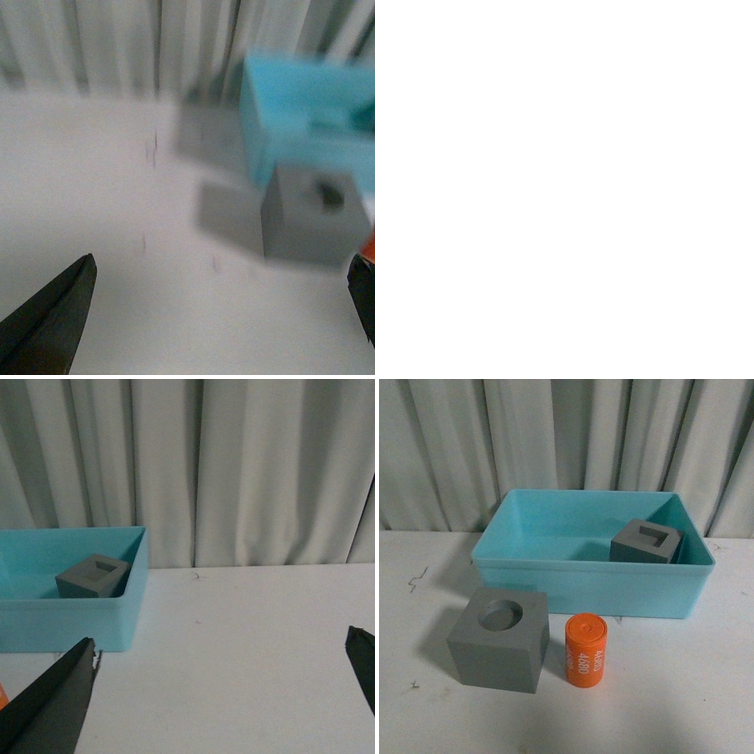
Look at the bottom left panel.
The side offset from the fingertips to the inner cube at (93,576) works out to 151 millimetres left.
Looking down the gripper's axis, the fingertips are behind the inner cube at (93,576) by 343 millimetres.
